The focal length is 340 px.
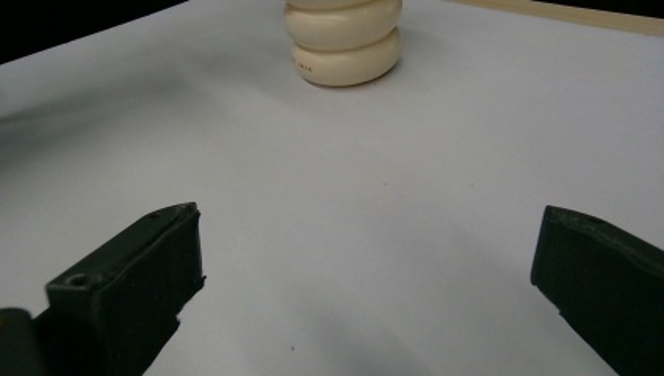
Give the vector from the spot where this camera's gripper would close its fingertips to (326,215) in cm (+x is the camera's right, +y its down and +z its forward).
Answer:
(-1.2, 1.0, 9.2)

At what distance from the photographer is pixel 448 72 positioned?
11.62 inches

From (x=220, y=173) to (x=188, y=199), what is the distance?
2.9 centimetres

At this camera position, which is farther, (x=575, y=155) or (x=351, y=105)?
(x=351, y=105)

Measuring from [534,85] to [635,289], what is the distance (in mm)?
246

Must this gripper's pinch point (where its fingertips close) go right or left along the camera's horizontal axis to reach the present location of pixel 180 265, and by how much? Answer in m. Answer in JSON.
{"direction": "left", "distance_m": 0.043}

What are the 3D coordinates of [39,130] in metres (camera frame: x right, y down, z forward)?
(-0.287, -0.056, 0.332)

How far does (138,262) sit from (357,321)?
0.378ft

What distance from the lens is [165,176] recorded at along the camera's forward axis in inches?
9.98

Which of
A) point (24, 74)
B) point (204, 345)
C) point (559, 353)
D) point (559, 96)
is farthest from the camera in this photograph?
point (24, 74)

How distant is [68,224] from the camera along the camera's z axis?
0.232 metres

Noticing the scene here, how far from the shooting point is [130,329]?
6.2cm

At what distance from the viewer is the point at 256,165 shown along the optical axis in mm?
246

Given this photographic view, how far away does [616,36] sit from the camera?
0.298 m

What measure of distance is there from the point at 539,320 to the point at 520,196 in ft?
0.237

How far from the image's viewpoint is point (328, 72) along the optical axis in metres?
0.289

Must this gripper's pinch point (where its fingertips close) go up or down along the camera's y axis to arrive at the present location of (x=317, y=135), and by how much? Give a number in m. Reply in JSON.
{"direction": "up", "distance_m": 0.046}

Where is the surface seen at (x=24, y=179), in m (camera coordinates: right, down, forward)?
(-0.253, -0.007, 0.278)

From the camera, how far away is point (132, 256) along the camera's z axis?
64 mm

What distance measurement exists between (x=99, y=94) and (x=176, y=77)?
0.280ft

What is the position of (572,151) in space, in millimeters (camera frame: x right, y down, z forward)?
(150, -23, 210)

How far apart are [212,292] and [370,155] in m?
0.131

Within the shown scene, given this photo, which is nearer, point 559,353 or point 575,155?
point 559,353

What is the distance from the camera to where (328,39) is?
0.269 m

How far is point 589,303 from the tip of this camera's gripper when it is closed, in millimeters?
64

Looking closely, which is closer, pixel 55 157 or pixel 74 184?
pixel 74 184

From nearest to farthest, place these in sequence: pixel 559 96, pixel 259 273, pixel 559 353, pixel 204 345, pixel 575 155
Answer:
pixel 559 353
pixel 204 345
pixel 259 273
pixel 575 155
pixel 559 96
